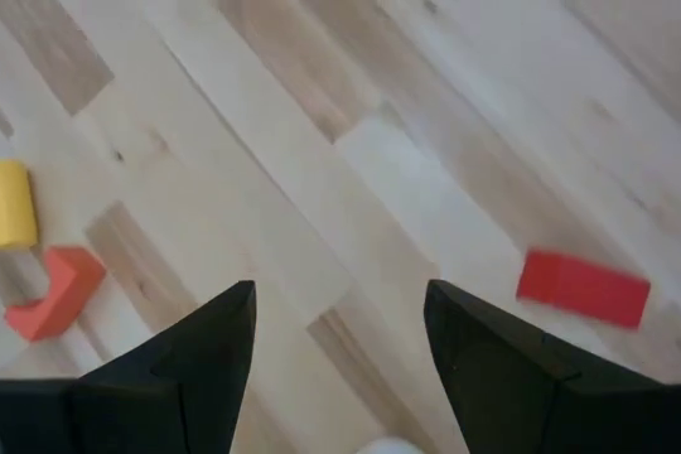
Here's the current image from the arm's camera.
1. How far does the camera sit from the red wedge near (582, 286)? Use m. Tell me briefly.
The estimated depth of the red wedge near (582, 286) from the camera is 0.224 m.
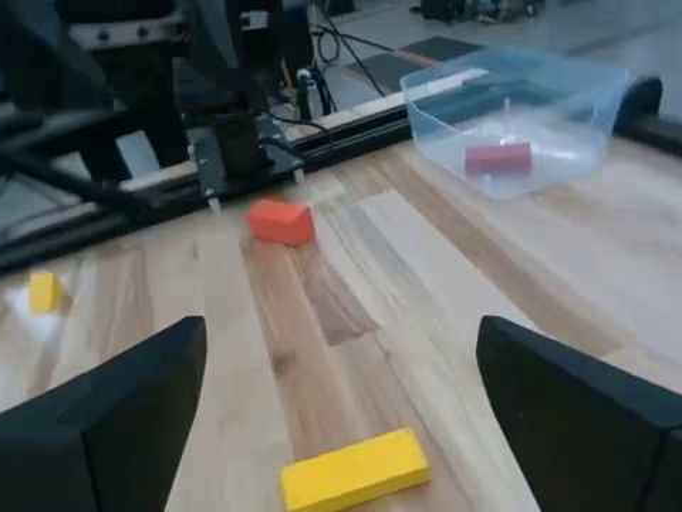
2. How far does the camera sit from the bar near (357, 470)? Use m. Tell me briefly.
The estimated depth of the bar near (357, 470) from the camera is 0.237 m.
